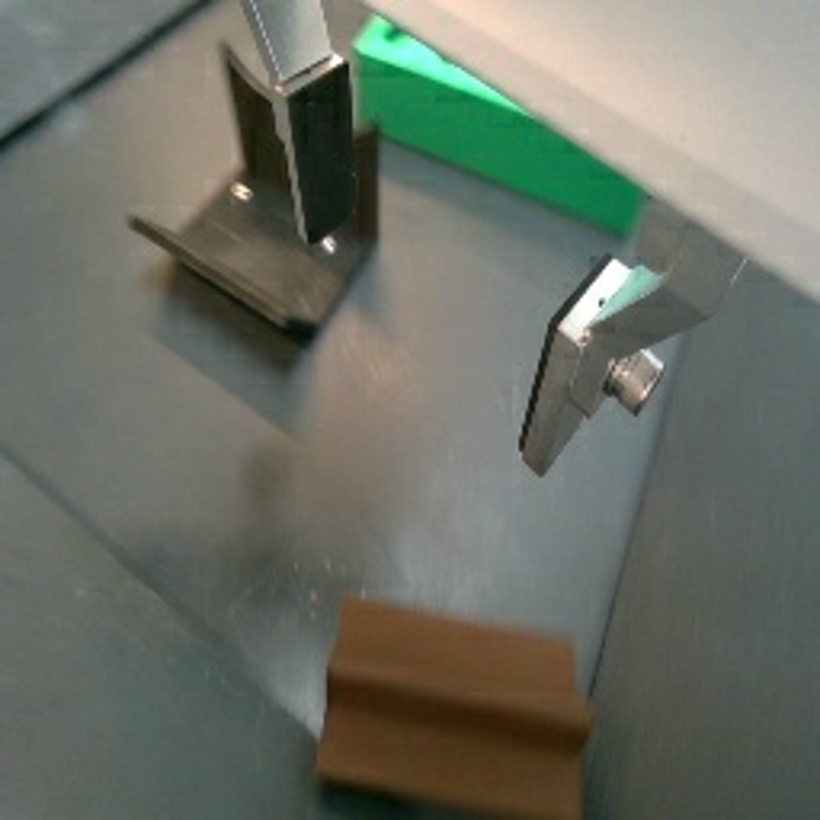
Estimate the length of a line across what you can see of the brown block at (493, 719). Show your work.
True span ~ 9.6 cm
Edge pixels: (328, 687), (583, 737)
Apparent span = sqrt((583 - 328)**2 + (737 - 687)**2) = 260 px
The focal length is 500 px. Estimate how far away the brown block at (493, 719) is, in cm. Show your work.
Depth = focal length * true span / apparent span = 500 * 9.6 / 260 = 18.5 cm
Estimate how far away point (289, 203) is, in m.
0.363
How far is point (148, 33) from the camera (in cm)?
45.6
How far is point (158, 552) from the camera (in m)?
0.255
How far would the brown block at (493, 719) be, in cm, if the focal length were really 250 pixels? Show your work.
Depth = focal length * true span / apparent span = 250 * 9.6 / 260 = 9.2 cm
